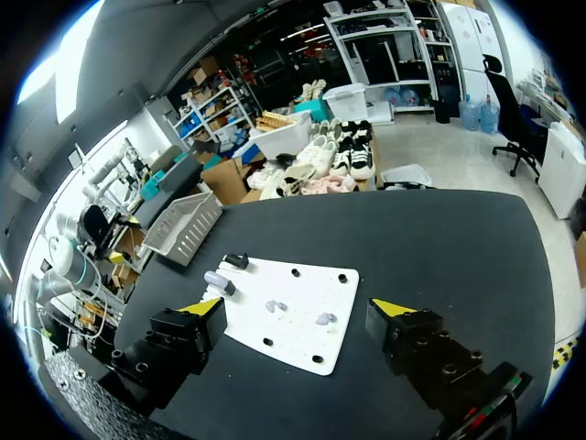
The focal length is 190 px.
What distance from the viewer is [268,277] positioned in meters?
0.333

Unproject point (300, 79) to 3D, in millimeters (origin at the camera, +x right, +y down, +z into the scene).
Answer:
(65, -2735, 2725)

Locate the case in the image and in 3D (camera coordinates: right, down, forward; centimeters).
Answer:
[217, 280], at (-14.3, 8.9, 31.7)

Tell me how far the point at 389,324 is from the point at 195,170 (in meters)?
1.629

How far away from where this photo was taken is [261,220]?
0.471 m

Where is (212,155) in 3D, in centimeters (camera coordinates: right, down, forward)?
(-150.2, -133.2, 303.1)

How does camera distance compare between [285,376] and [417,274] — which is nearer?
[285,376]

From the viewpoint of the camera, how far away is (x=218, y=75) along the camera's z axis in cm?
239.3

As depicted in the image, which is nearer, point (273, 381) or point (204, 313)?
point (204, 313)

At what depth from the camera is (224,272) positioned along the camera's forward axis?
388mm

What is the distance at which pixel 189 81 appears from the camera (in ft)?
9.455

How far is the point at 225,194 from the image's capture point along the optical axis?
1690mm

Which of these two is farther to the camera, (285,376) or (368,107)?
(368,107)

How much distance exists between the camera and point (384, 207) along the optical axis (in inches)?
13.36

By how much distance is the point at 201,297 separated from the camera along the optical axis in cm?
37.6

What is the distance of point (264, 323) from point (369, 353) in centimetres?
16.4

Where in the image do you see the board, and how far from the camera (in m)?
(302, 276), 0.307 m

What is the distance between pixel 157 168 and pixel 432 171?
396.7cm

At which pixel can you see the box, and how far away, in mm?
(184,228), 469 mm

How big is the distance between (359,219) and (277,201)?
0.759ft
